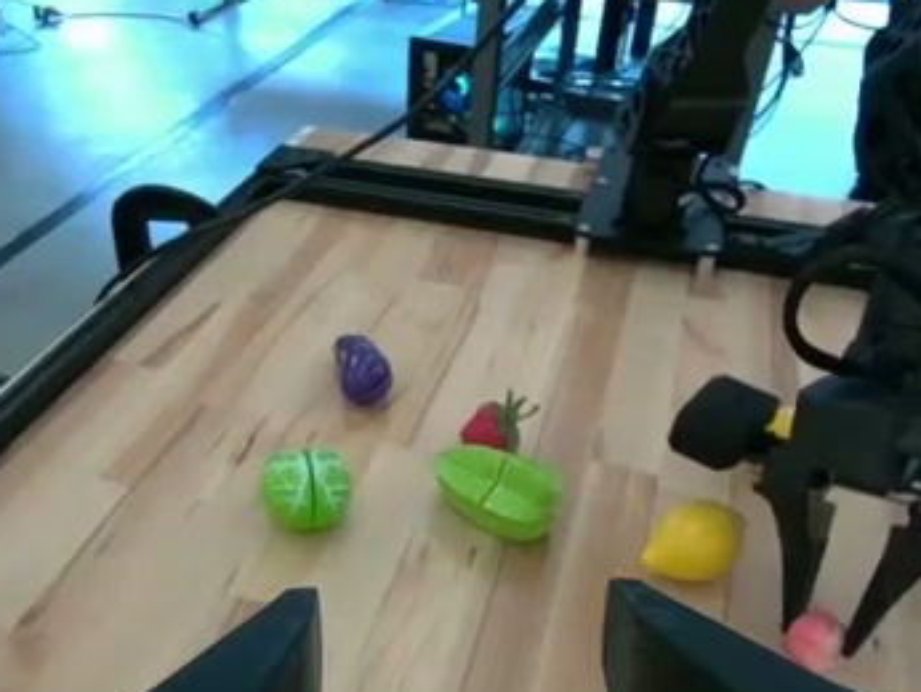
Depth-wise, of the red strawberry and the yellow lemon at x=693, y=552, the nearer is the yellow lemon.
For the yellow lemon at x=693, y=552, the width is 4.6 cm.
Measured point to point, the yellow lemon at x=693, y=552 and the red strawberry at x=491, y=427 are 14.8 cm apart.
